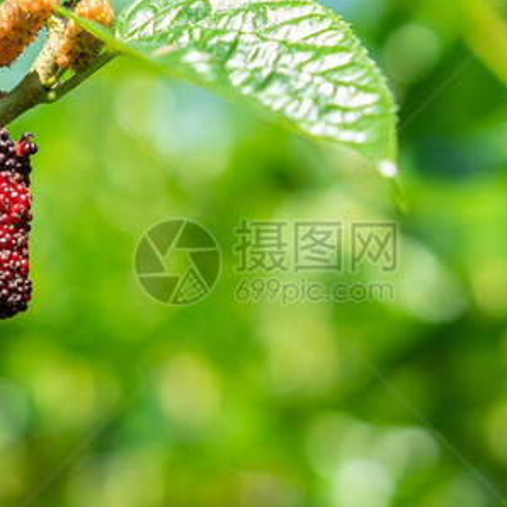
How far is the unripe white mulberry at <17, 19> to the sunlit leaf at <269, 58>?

Roughly 4.8 centimetres

